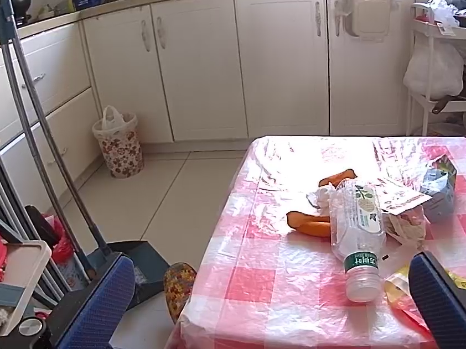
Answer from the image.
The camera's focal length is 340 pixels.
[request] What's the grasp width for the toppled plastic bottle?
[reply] In reality, the toppled plastic bottle is 6.5cm wide.
